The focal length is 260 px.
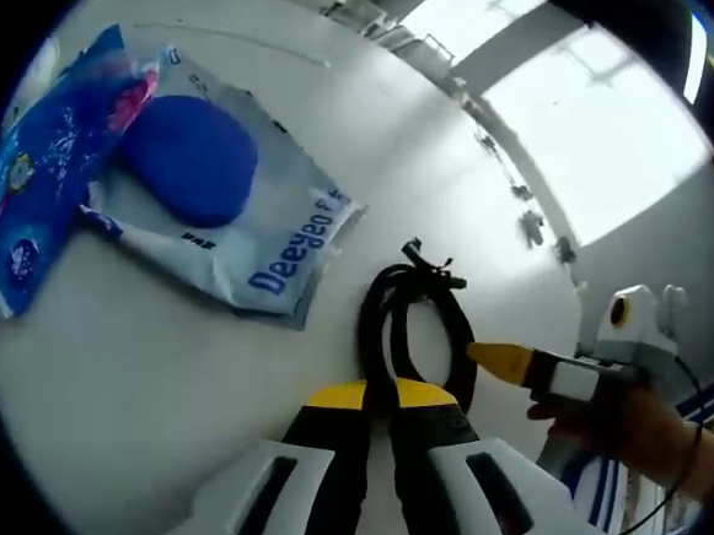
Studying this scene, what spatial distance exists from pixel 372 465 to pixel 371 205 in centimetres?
17.2

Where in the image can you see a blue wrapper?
[41,178]

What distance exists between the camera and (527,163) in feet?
5.556

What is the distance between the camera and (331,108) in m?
0.231

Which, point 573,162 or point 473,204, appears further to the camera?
point 573,162

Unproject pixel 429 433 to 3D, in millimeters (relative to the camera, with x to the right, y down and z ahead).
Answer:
(21, 49, 63)

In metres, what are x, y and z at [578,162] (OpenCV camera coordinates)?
(1.738, -0.854, 1.386)

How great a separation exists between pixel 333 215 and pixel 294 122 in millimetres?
109

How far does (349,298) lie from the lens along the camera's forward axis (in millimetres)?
143

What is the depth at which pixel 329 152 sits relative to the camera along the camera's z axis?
0.194 metres

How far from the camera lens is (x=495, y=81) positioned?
1.835m

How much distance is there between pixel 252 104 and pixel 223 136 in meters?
0.042

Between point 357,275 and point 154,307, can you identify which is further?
point 357,275

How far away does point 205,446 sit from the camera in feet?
0.226

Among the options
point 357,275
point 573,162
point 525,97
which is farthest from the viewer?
point 525,97

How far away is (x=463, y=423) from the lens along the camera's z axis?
6.5cm

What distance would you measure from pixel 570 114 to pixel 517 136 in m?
0.582

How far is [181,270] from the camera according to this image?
8.4cm
